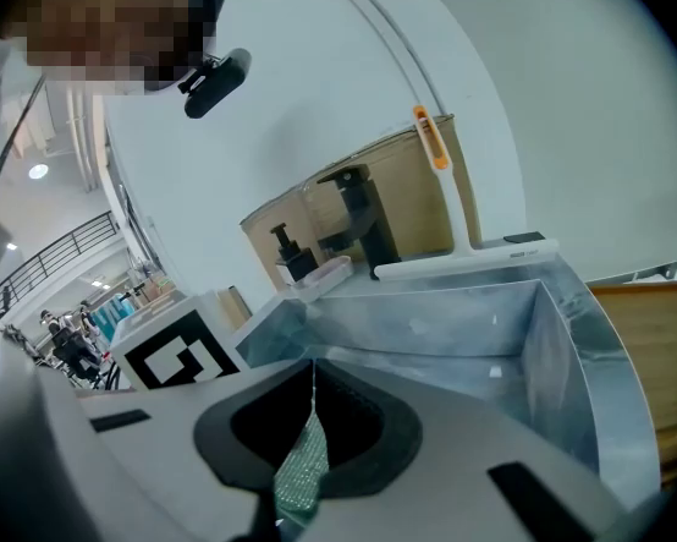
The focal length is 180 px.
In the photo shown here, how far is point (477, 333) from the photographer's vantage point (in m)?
0.218

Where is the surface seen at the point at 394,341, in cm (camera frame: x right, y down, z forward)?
(9.4, 11.8, 29.5)

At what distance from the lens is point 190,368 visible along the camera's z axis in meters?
0.080

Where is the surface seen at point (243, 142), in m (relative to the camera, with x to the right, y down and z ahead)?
(-0.249, -0.351, 0.401)

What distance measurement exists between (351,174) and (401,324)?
225mm

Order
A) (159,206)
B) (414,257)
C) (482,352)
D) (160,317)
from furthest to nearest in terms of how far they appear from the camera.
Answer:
1. (159,206)
2. (414,257)
3. (482,352)
4. (160,317)

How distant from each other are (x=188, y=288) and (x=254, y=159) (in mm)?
1537

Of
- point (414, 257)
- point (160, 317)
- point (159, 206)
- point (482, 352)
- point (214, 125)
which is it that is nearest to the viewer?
point (160, 317)

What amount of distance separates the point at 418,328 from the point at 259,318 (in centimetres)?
28.1

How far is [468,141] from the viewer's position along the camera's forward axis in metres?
0.221

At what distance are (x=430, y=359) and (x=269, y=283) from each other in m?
0.569

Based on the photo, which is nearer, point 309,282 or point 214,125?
point 309,282

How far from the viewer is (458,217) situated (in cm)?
20.0

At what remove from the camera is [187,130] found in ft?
1.486

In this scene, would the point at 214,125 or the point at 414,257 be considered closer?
the point at 414,257

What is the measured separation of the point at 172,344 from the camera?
0.077 m

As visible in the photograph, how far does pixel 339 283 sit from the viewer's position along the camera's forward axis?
13.24 inches

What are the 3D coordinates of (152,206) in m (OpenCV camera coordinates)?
(-1.442, -0.519, 0.986)

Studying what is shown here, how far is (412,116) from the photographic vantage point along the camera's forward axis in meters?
0.253

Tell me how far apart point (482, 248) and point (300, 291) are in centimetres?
27.8

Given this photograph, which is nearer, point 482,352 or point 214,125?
point 482,352

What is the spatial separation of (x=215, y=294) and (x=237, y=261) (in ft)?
1.432

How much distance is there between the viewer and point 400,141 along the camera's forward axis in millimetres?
259
